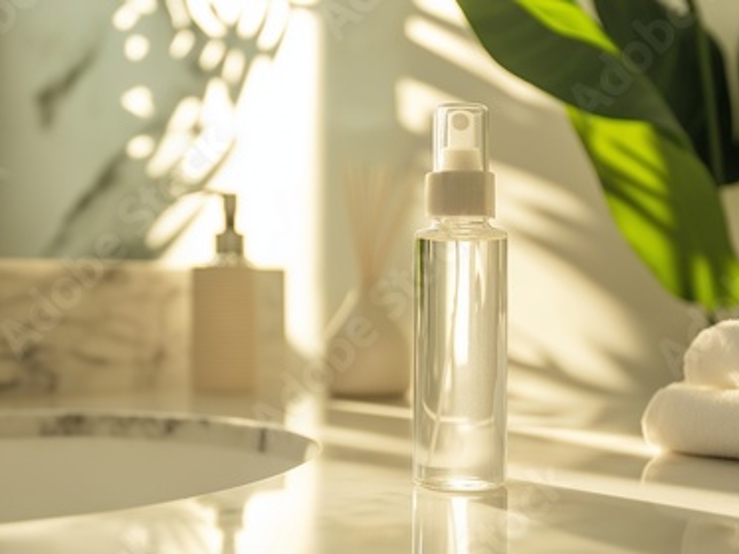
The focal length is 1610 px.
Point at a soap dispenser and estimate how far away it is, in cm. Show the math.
Position in the image: (234, 317)
Opposite edges: (234, 194), (234, 390)
Apparent size = 390 - 194 = 196 px
Real size ≈ 15.9 cm
Distance = focal length · real size / apparent size = 1610 · 15.9 / 196 = 130.6 cm
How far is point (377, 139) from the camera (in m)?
1.360
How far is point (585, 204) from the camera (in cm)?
123.4
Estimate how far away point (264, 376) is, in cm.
135.6
